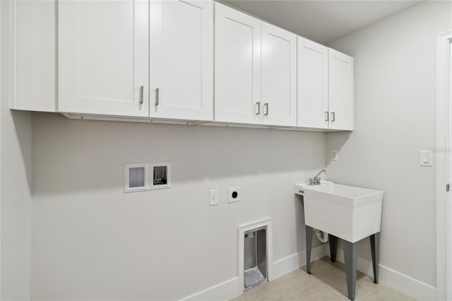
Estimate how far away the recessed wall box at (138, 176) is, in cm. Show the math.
Opposite edges: (137, 163), (136, 191)
Real size ≈ 19.1 cm
Size in pixels = √((137 − 136)² + (191 − 163)²) = 28 px
Focal length ≈ 220 px
Distance = focal length × real size ÷ size in pixels = 220 × 19.1 ÷ 28 = 150.1 cm
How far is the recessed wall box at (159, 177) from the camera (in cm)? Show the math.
Opposite edges: (159, 162), (159, 189)
Real size ≈ 19.2 cm
Size in pixels = 189 − 162 = 27 px
Distance = focal length × real size ÷ size in pixels = 220 × 19.2 ÷ 27 = 156.4 cm
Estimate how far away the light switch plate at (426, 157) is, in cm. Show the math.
Opposite edges: (426, 150), (426, 166)
Real size ≈ 13.8 cm
Size in pixels = 166 − 150 = 16 px
Distance = focal length × real size ÷ size in pixels = 220 × 13.8 ÷ 16 = 189.8 cm
